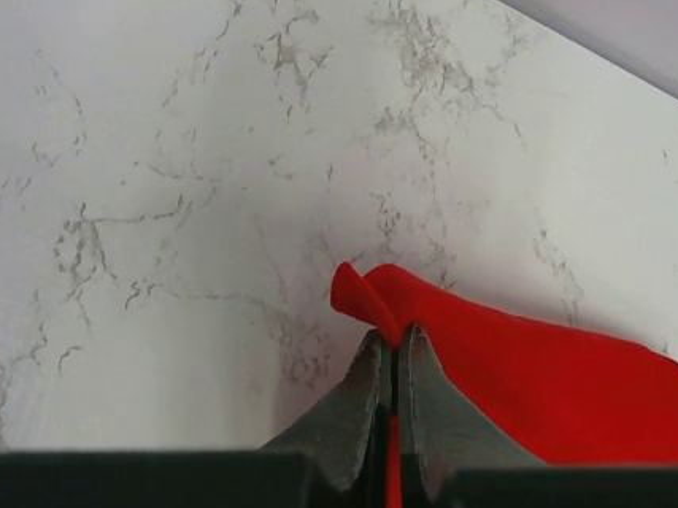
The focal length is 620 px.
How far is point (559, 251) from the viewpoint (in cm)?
21.9

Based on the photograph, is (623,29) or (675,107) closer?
(623,29)

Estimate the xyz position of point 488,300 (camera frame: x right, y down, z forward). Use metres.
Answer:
(0.051, 0.016, 0.209)

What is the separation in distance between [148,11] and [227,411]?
0.368 feet

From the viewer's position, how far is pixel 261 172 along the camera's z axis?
184 mm

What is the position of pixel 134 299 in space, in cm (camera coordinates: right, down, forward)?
(-5.5, 1.2, 17.3)

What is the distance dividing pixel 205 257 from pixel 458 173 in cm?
8.6

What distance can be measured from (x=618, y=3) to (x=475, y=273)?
10.0cm

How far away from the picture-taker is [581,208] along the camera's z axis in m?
0.222

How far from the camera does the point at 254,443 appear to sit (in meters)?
0.183

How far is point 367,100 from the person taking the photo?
19.5cm

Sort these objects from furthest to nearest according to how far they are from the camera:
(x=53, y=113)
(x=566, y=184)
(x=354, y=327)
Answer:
(x=566, y=184)
(x=354, y=327)
(x=53, y=113)

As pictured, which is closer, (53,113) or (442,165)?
(53,113)

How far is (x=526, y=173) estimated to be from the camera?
0.214m

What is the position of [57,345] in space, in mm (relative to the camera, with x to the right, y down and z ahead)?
(-72, 24, 167)

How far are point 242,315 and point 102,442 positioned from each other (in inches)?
1.93

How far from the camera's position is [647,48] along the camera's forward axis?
0.215m

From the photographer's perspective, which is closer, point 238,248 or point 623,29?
point 238,248

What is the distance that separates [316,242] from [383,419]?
0.342 ft

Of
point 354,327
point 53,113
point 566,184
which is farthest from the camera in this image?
point 566,184

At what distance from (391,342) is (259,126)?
0.084 meters

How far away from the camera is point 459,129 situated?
0.674ft

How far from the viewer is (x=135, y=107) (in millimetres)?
173
